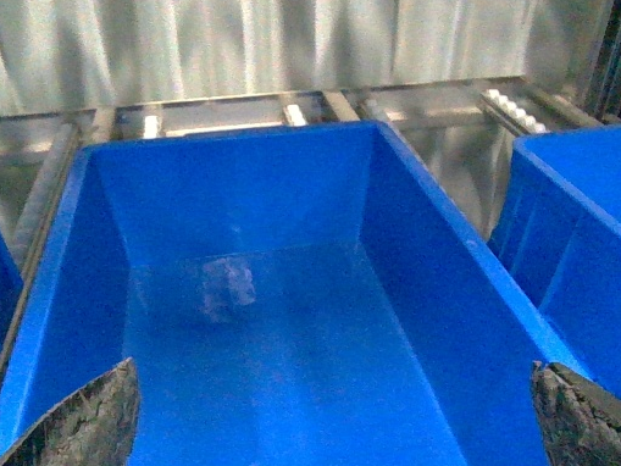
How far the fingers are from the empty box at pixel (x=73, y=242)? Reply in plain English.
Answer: The empty box at pixel (x=73, y=242) sits 415 mm from the gripper's fingertips.
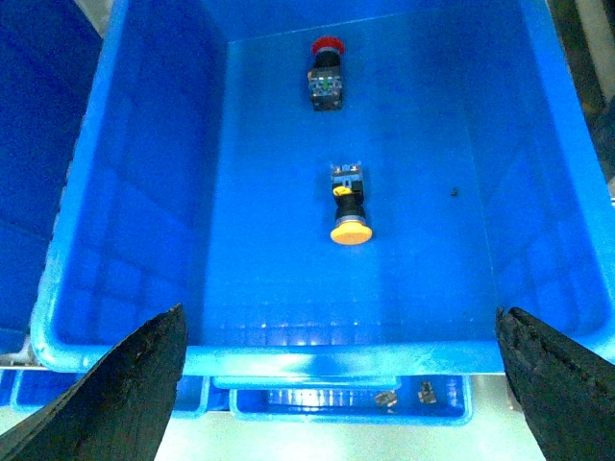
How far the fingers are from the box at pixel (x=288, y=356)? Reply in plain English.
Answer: The box at pixel (x=288, y=356) sits 109 mm from the gripper's fingertips.
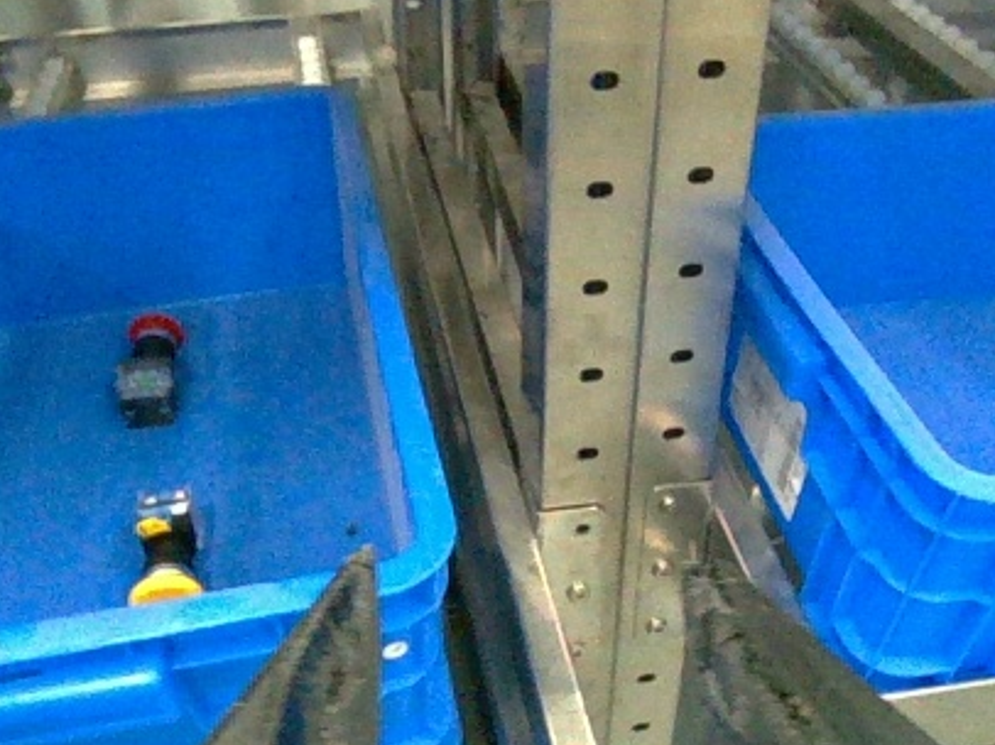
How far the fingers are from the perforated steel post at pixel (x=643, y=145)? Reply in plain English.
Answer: The perforated steel post at pixel (x=643, y=145) sits 332 mm from the gripper's fingertips.
